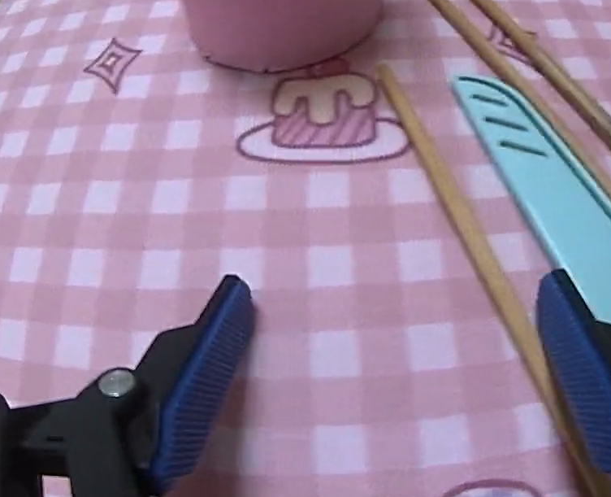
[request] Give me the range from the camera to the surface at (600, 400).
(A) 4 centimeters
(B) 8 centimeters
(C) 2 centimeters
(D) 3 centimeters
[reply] (B)
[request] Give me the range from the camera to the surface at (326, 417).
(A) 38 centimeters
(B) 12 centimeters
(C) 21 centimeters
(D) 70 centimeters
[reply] (B)
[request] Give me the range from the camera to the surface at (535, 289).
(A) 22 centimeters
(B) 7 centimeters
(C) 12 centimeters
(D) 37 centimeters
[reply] (C)
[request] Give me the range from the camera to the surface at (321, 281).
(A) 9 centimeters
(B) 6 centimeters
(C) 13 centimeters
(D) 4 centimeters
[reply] (C)
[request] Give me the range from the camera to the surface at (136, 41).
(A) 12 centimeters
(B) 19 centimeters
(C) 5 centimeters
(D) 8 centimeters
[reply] (B)
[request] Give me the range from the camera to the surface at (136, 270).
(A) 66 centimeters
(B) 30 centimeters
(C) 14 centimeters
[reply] (C)
